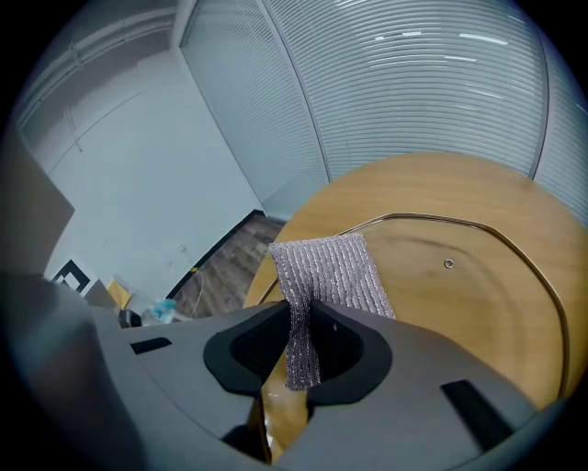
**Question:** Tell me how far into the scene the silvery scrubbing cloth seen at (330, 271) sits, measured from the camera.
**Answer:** 115 millimeters

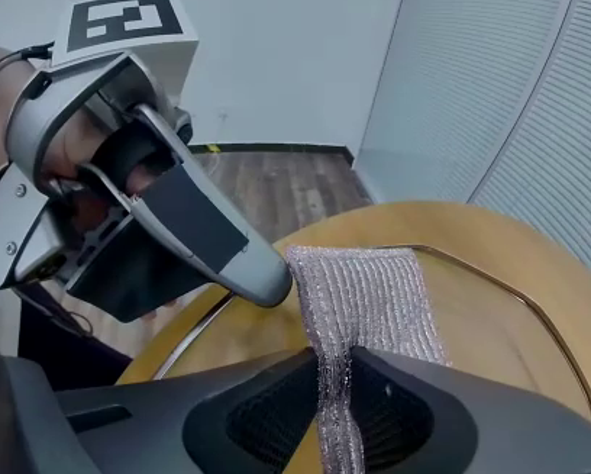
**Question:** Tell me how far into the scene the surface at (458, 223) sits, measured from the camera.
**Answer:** 279 millimeters

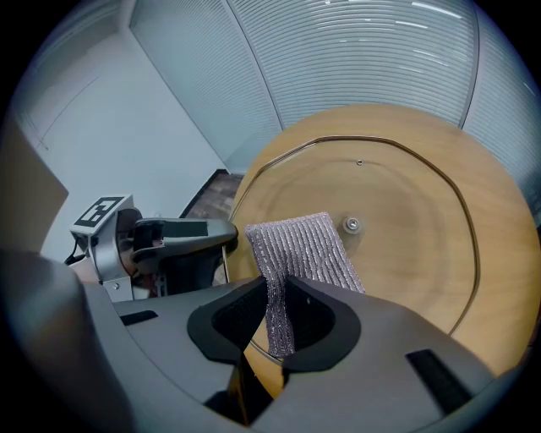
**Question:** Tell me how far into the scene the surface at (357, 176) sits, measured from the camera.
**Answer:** 210 millimeters

